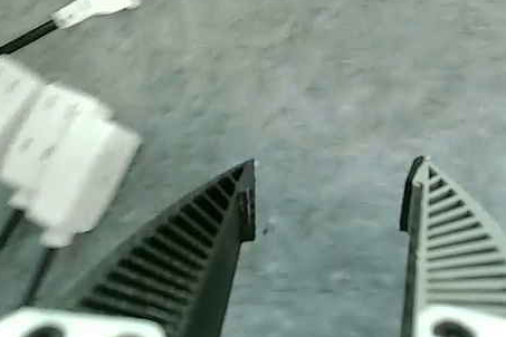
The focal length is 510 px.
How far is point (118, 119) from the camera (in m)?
0.248
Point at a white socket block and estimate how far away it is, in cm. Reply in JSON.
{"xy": [59, 104], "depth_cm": 23.3}
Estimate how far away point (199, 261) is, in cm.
9.6
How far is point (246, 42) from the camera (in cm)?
25.5
